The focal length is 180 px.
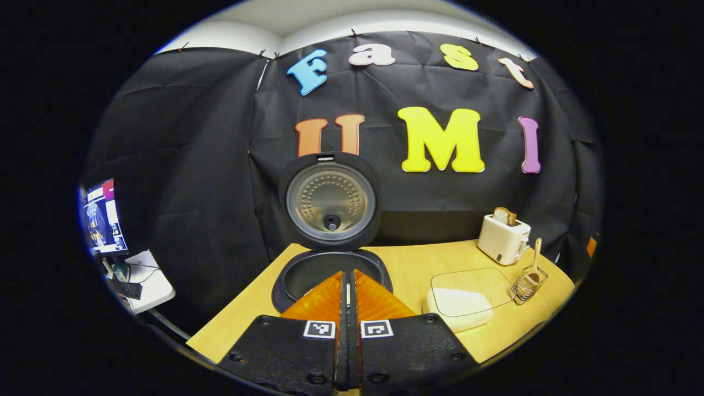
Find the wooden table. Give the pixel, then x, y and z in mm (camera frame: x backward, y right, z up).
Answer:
[418, 264], at (-540, 232, -255)

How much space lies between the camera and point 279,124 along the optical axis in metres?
0.723

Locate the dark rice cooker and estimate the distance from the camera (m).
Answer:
(308,273), 0.349 m

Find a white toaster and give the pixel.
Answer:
(503,238)

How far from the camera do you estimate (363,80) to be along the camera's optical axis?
0.603 m

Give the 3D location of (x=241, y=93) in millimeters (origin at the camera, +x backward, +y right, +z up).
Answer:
(-606, -580, 636)

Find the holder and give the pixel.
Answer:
(527,283)

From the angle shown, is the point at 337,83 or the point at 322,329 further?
the point at 337,83

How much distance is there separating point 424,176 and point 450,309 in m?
0.510

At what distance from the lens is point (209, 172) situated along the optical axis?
575 mm

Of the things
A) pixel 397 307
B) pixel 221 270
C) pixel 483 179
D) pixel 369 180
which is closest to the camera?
pixel 397 307

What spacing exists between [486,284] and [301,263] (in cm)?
51.4

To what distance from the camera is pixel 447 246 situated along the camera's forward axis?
62.6 centimetres

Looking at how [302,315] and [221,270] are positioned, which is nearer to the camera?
[302,315]

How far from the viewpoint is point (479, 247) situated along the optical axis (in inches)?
21.37

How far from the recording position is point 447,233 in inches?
25.38

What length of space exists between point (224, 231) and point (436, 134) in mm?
1021

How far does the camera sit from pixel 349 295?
0.347 ft

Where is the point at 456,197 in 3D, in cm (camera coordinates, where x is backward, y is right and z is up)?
(-58.7, 40.5, 1.2)

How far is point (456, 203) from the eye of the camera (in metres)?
0.592

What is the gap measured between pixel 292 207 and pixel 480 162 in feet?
2.191
